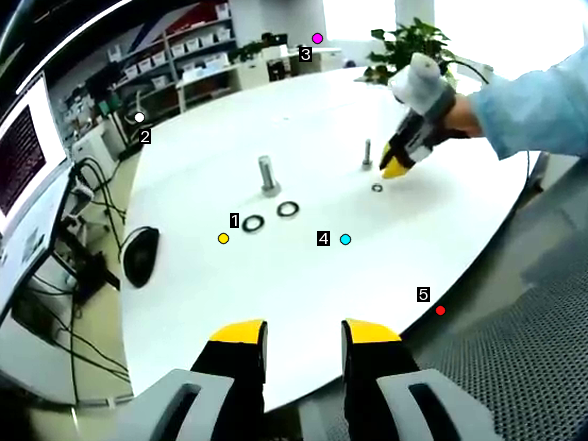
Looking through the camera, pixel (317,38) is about 3.56 m away.
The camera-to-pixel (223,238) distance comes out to 0.33 m.
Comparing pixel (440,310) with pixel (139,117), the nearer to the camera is pixel (440,310).
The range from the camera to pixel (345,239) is 0.30 m.
